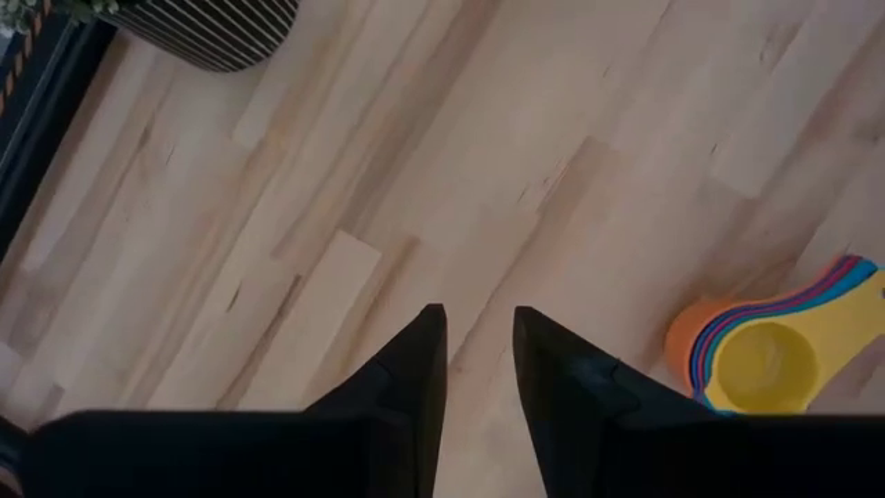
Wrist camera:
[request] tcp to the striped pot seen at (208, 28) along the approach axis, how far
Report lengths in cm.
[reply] 23.5
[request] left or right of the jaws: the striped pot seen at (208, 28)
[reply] left
